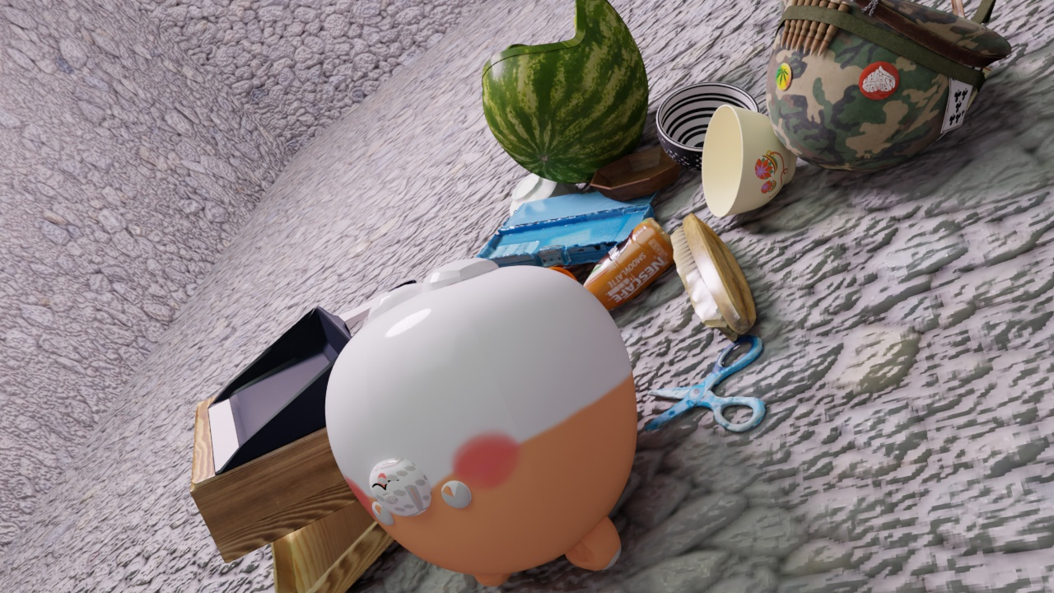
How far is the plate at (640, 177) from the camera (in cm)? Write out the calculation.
Opposite edges: (601, 193), (672, 158)
Real span across the line of sight ≈ 10.3 cm
Span in the image = √((672 − 601)² + (193 − 158)²) = 79 px
Focal length ≈ 760 px
Distance from the camera = focal length × real span ÷ span in the image = 760 × 10.3 ÷ 79 = 99.1 cm
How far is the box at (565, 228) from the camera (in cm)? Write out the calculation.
Opposite edges: (495, 233), (653, 217)
Real span across the line of sight ≈ 21.1 cm
Span in the image = √((653 − 495)² + (233 − 217)²) = 159 px
Distance from the camera = focal length × real span ÷ span in the image = 760 × 21.1 ÷ 159 = 100.9 cm
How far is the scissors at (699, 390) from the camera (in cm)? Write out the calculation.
Opposite edges: (648, 423), (760, 422)
Real span across the line of sight ≈ 10.2 cm
Span in the image = √((760 − 648)² + (423 − 422)²) = 112 px
Distance from the camera = focal length × real span ÷ span in the image = 760 × 10.2 ÷ 112 = 69.2 cm
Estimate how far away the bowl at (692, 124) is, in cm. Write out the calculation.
Opposite edges: (741, 88), (673, 159)
Real span across the line of sight ≈ 12.0 cm
Span in the image = √((741 − 673)² + (159 − 88)²) = 98 px
Distance from the camera = focal length × real span ÷ span in the image = 760 × 12.0 ÷ 98 = 93.1 cm
